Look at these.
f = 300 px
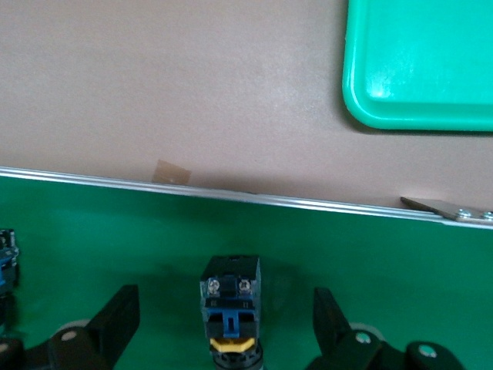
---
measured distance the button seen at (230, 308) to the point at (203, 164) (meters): 0.132
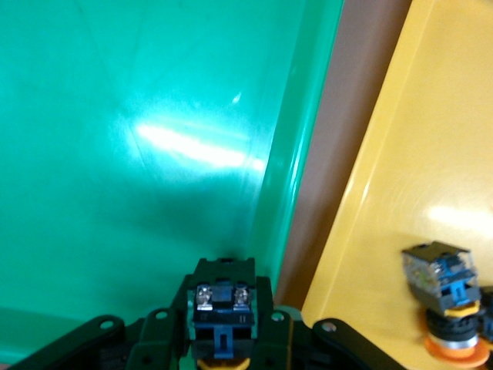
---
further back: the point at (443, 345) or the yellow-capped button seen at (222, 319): point at (443, 345)
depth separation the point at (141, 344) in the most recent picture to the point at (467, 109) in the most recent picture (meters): 0.131
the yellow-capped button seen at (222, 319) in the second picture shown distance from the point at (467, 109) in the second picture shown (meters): 0.236
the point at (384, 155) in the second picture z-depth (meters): 0.221
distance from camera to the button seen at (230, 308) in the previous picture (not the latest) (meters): 0.144
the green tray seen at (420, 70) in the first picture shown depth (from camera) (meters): 0.224
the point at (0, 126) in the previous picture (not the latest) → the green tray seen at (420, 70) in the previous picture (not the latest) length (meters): 0.346
